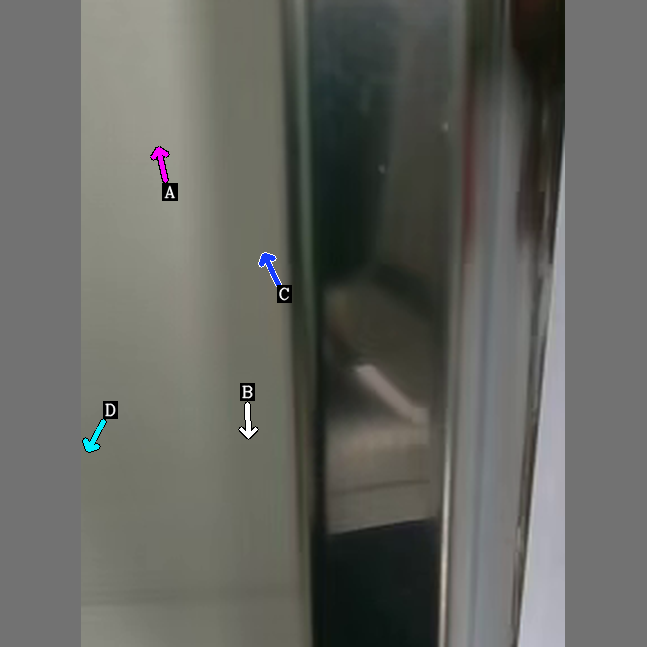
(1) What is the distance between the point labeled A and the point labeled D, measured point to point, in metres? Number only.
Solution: 0.032
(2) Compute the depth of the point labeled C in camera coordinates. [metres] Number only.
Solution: 0.091
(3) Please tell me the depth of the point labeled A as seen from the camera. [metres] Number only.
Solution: 0.088
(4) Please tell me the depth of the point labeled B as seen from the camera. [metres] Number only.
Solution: 0.096
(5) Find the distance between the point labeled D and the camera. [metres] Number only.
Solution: 0.096
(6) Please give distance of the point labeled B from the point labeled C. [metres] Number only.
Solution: 0.020
